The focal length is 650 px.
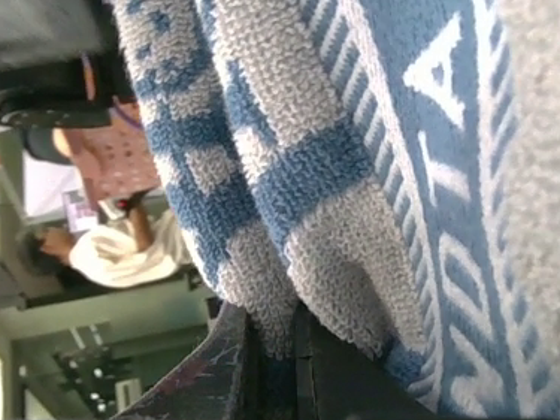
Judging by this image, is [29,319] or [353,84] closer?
[353,84]

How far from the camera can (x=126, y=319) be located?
513.9 cm

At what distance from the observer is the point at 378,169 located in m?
0.109

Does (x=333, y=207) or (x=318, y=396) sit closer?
(x=318, y=396)

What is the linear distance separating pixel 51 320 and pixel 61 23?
17.561 feet

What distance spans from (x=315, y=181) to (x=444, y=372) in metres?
0.038

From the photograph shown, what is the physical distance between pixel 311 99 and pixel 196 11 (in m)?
0.029

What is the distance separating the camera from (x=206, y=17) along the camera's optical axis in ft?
0.362

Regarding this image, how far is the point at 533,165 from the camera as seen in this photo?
6.8 centimetres

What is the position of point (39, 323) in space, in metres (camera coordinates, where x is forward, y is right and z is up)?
(5.117, -1.879, -0.888)

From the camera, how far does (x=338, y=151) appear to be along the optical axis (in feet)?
0.358

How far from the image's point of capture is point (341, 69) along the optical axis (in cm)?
10.6

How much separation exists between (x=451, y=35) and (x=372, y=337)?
0.057 metres

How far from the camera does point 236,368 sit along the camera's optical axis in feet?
0.313

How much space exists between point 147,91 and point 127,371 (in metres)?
5.276

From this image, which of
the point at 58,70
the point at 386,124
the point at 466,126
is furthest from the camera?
the point at 58,70

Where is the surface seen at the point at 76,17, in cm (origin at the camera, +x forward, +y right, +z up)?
(13.7, -4.3, 4.1)

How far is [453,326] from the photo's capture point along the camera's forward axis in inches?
3.91

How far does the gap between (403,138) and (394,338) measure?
1.52 inches

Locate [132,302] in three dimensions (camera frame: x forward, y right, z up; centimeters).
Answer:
(513.2, -116.0, -72.8)

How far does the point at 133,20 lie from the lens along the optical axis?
120 mm

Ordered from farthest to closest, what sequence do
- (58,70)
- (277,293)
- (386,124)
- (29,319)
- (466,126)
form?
(29,319)
(58,70)
(277,293)
(386,124)
(466,126)

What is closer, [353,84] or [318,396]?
[318,396]
